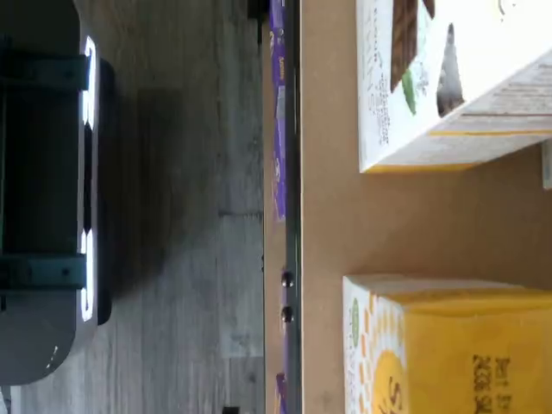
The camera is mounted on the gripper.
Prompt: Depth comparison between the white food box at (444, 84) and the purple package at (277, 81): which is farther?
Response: purple package

